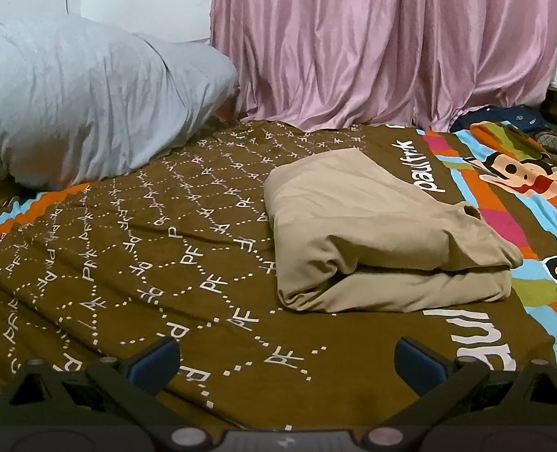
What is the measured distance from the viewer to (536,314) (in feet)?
0.874

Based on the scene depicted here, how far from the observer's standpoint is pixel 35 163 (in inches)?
24.18

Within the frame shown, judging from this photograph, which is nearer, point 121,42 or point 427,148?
point 121,42

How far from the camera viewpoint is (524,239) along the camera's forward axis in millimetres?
441

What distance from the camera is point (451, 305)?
0.995 feet

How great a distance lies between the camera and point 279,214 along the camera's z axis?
34.5 cm

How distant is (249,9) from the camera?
1.201 meters

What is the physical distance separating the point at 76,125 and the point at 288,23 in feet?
3.169

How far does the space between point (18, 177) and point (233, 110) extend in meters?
1.073

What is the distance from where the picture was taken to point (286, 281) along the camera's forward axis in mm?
300

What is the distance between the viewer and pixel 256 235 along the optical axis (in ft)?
1.534

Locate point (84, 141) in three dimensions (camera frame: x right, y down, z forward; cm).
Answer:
(-46.0, -21.1, 68.3)

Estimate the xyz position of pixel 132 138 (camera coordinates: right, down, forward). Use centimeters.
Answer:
(-37.5, -23.1, 78.3)

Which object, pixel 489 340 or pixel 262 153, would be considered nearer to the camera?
pixel 489 340

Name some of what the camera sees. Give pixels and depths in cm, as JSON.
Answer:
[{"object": "beige garment", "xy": [379, 234], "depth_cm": 29.9}, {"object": "patterned bedspread", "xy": [140, 261], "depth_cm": 41.1}, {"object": "grey bundled duvet", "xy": [72, 103], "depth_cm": 62.2}]

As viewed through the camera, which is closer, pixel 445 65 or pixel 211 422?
pixel 211 422

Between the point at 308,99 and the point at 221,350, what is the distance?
108.7cm

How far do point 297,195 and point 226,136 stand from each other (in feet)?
2.409
